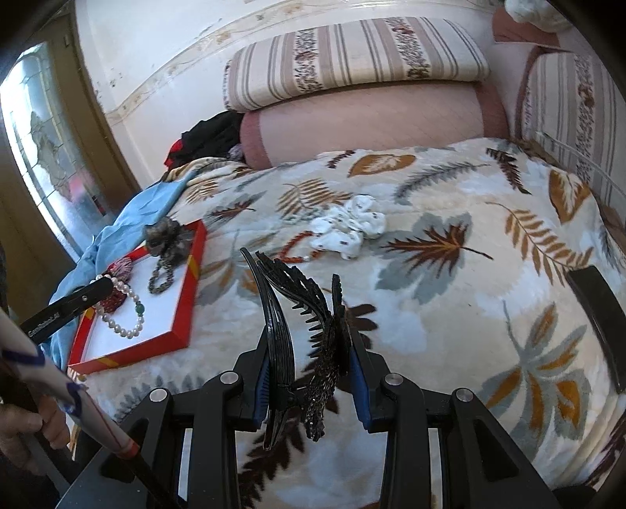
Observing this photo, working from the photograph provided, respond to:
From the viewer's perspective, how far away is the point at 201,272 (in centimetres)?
33.7

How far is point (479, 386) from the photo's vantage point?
13.3cm

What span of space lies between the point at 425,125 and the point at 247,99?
1.587 ft

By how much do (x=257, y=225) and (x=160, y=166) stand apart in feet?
3.849

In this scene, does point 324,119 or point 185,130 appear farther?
point 185,130

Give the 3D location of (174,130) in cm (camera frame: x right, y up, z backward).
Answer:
(-67.1, 69.9, -91.2)

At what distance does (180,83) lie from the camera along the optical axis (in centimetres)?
72.2

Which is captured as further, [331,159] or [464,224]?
[331,159]

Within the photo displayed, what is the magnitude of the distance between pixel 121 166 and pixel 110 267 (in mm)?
1013

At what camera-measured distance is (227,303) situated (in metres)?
0.276

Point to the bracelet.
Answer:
[125, 313]

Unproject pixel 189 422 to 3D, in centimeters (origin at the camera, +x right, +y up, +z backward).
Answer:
(-3.6, -4.6, -5.5)

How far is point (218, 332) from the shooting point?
24.4cm

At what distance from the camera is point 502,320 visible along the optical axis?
16.0cm

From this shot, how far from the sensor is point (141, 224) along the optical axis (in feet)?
1.926

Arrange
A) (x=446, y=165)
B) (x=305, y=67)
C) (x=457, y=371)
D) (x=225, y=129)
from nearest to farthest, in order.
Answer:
(x=457, y=371) → (x=446, y=165) → (x=305, y=67) → (x=225, y=129)

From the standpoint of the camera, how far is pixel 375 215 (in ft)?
0.927

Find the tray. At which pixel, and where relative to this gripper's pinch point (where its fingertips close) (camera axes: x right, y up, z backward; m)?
(171, 336), offset (-0.146, -0.034, -0.089)

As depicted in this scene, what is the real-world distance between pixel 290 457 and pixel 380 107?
0.688 m
